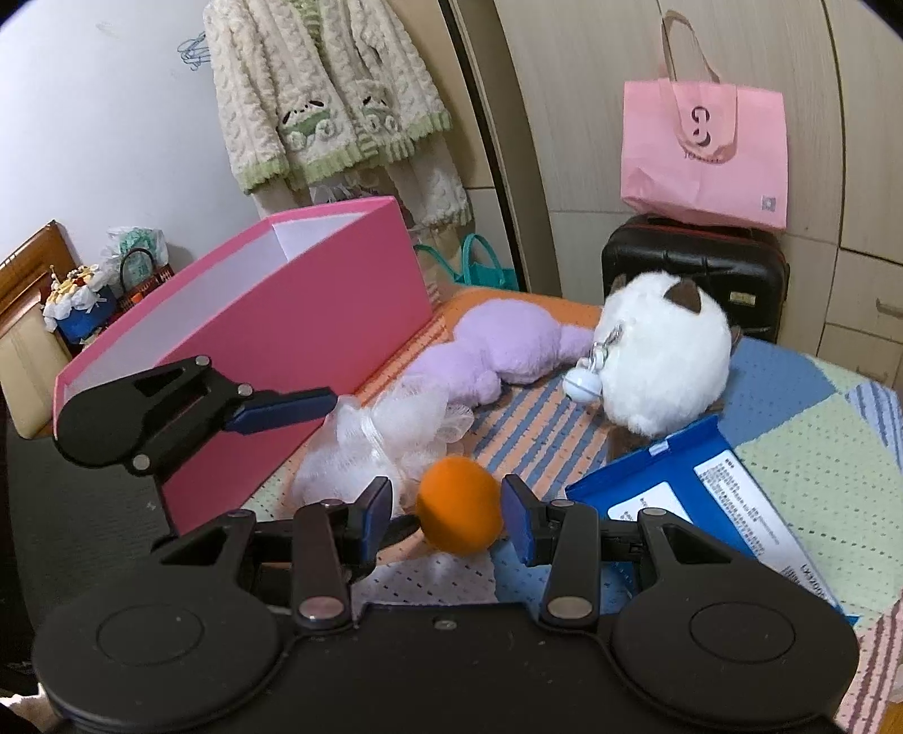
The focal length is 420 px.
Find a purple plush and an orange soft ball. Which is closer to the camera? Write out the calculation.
Purple plush: pixel (497, 352), depth ≈ 24.8 cm
Orange soft ball: pixel (460, 511), depth ≈ 16.5 cm
Comparison: 16.5 < 24.8
Closer: orange soft ball
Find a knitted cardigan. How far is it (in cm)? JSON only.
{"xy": [327, 95], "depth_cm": 75.6}
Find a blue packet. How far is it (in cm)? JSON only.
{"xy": [705, 491], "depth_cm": 14.7}
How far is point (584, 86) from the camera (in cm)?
65.8
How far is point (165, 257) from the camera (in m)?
1.099
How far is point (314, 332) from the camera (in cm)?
26.4
